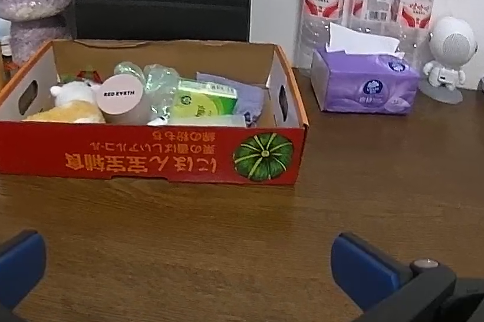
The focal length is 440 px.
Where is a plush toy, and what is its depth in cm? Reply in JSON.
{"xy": [76, 106], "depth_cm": 45.8}
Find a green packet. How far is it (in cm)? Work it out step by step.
Location: (197, 98)
Edge pixels: (174, 97), (235, 103)
Size in pixels = sqrt((235 - 174)^2 + (103 - 97)^2) = 61 px
Physical size: about 6.5 cm
Distance = focal length * physical size / size in pixels = 440 * 6.5 / 61 = 46.9 cm
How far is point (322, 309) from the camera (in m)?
0.31
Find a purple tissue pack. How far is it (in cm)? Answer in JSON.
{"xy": [348, 82], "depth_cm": 54.7}
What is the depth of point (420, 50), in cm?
61.7
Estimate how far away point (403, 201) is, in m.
0.42
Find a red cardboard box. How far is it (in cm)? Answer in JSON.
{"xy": [266, 152], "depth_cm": 41.7}
